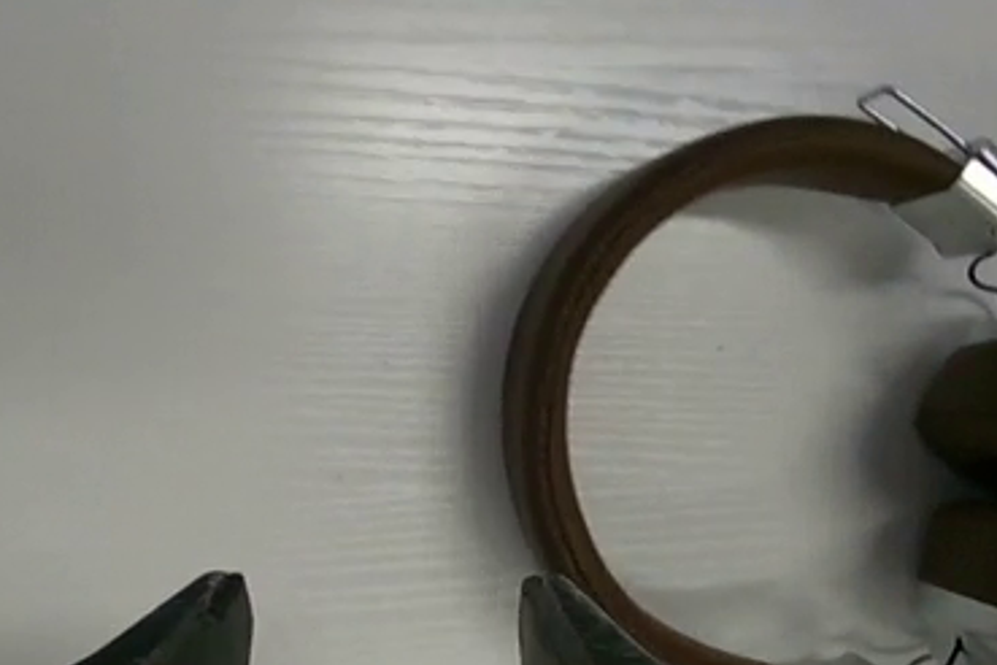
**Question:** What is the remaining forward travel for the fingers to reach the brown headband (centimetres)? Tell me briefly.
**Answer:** 13.2 centimeters forward.

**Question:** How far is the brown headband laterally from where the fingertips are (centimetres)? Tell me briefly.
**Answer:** Close to 10.0 centimeters right.

